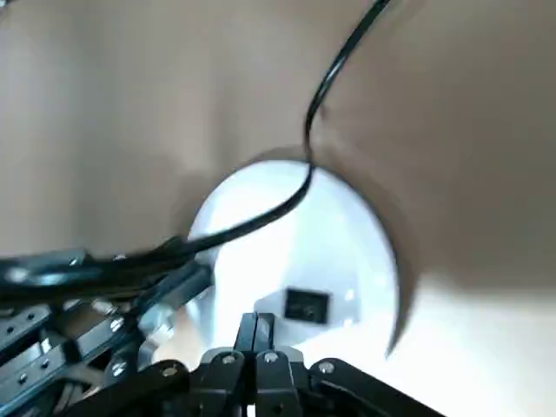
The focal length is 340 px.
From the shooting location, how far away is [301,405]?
8.0cm

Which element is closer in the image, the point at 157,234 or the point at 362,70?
the point at 362,70

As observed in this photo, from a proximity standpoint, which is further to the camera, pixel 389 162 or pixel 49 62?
pixel 49 62

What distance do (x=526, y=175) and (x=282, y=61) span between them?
0.466 ft

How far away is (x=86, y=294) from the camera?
135mm

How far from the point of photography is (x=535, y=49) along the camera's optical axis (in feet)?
0.48

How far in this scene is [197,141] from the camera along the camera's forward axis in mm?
234

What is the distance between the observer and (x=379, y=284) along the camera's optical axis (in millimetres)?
166

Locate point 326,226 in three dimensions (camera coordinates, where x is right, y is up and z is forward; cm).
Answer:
(2.5, -0.9, 17.7)

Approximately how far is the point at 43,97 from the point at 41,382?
11.57 inches

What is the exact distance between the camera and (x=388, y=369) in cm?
17.3

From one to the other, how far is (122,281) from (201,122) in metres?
0.13

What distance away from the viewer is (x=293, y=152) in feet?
0.66

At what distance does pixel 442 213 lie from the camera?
162mm

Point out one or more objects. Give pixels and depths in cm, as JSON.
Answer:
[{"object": "black switch", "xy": [307, 306], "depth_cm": 17.9}]

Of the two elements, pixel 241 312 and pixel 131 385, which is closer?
pixel 131 385

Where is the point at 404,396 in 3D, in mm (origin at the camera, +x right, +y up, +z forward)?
(33, -50, 89)

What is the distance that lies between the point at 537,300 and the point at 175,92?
246mm
